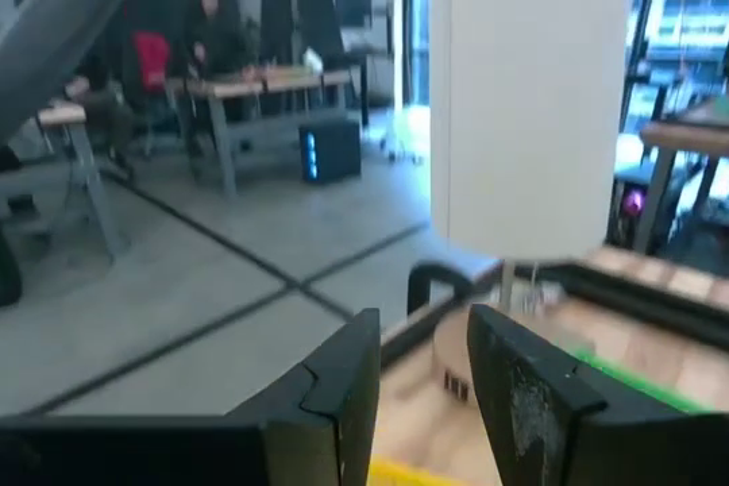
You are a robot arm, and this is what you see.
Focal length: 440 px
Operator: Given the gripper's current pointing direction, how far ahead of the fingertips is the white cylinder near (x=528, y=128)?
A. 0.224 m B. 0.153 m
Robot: A. 0.224 m
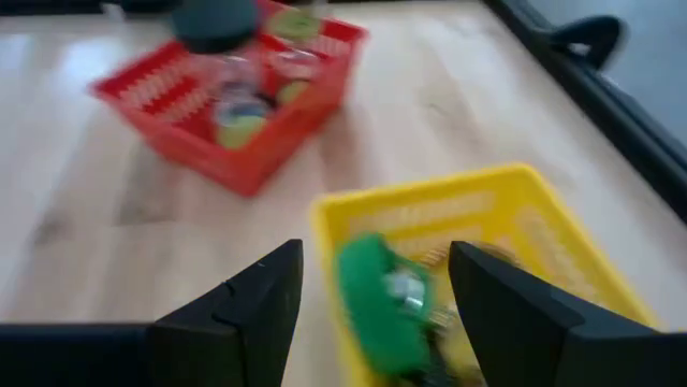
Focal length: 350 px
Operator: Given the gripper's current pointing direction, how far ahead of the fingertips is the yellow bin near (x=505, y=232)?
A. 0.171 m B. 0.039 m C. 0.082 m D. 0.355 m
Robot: C. 0.082 m
